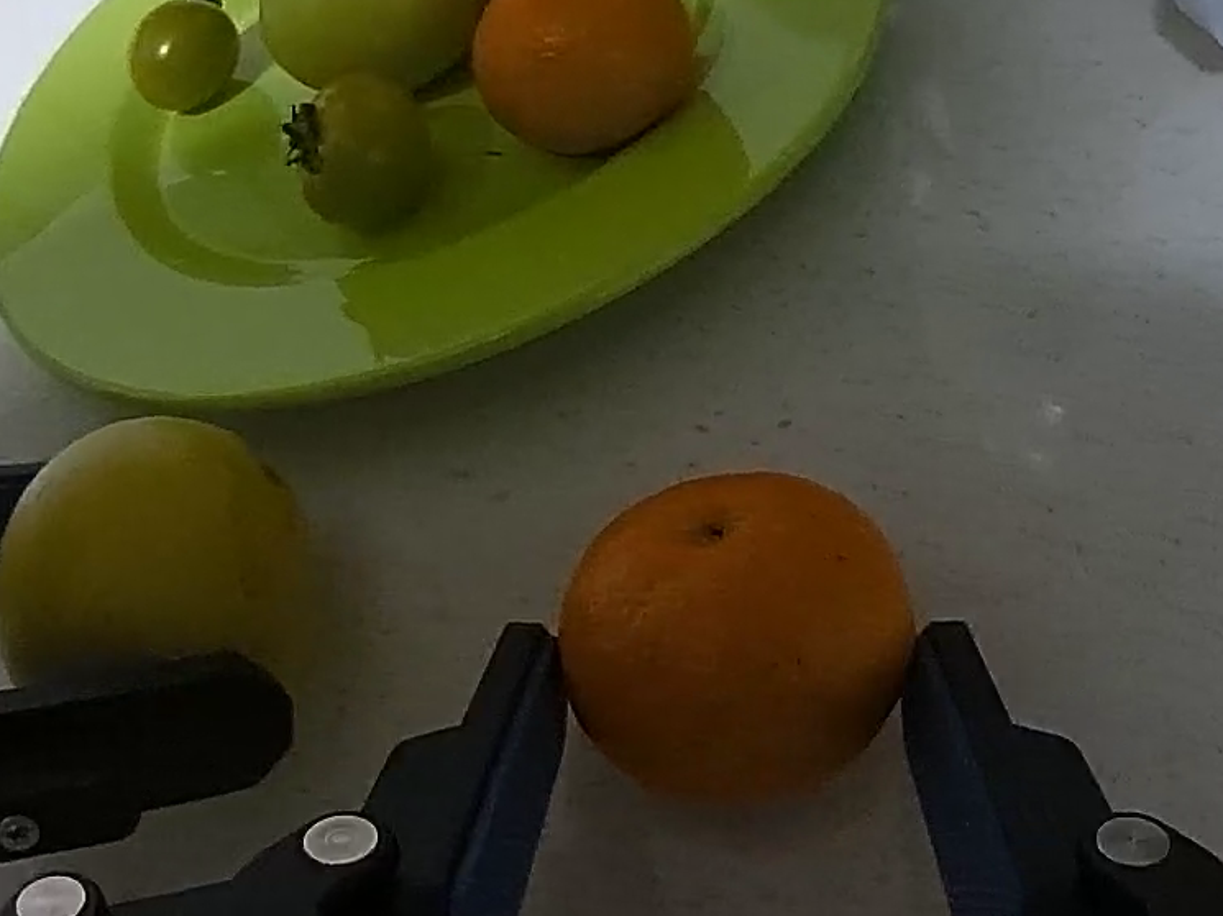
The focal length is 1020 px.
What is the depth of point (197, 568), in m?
0.109
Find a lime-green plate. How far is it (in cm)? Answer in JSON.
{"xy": [158, 258], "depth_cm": 18.4}
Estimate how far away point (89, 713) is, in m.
0.091
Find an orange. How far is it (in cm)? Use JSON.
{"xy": [732, 627], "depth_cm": 10.3}
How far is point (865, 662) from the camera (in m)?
0.105
